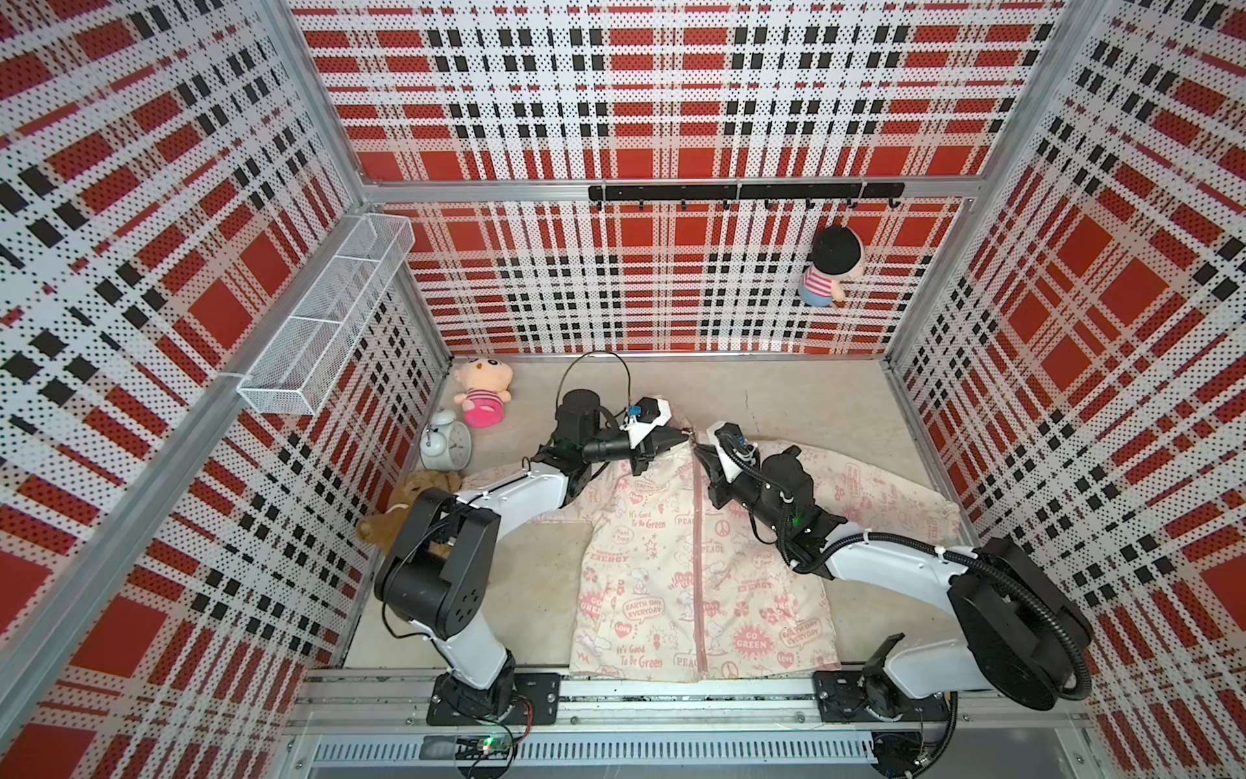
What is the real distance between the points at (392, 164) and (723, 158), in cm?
61.7
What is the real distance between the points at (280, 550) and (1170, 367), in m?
1.269
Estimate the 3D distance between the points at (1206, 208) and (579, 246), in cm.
95.2
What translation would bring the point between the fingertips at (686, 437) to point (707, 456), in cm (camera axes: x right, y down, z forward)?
3.2, 3.0, -2.5
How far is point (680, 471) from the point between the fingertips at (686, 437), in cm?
9.3
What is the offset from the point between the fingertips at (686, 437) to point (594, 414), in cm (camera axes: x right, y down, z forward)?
-14.6, -4.1, -10.3
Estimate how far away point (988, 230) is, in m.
0.937
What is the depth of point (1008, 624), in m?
0.433
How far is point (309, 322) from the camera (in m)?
0.747
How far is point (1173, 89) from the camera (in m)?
0.606
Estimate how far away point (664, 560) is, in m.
0.898
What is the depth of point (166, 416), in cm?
55.9
